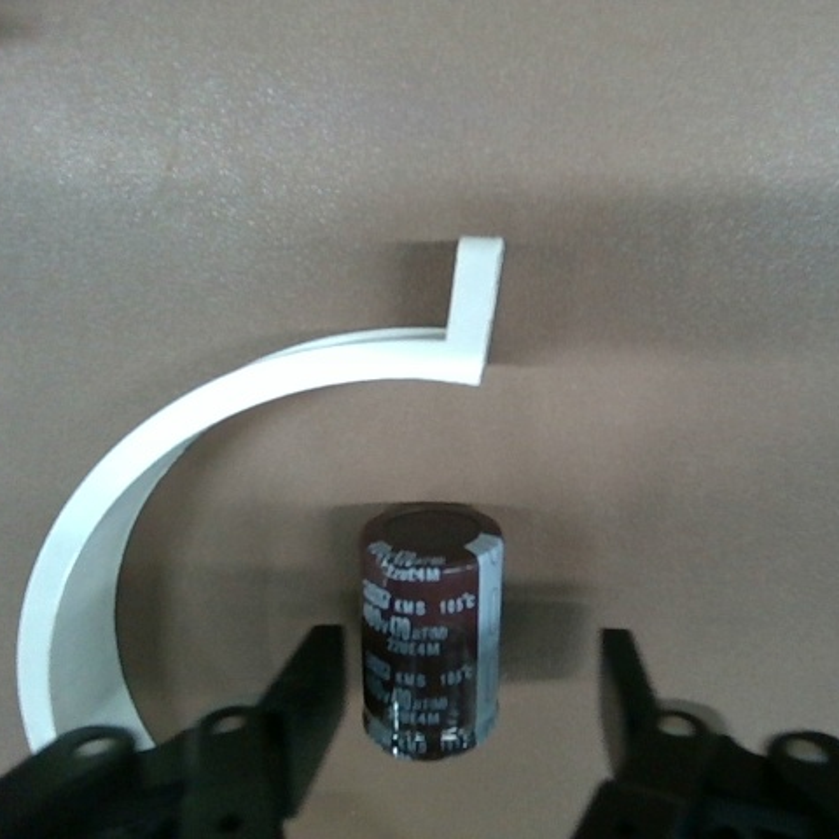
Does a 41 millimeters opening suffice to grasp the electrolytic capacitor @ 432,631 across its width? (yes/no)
yes
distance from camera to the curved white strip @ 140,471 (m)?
That's 0.124 meters.
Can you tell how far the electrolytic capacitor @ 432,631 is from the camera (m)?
Its depth is about 0.131 meters.
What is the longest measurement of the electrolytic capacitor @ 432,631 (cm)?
It measures roughly 5.4 centimeters.
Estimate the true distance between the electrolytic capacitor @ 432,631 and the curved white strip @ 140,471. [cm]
Approximately 6.2 centimeters.
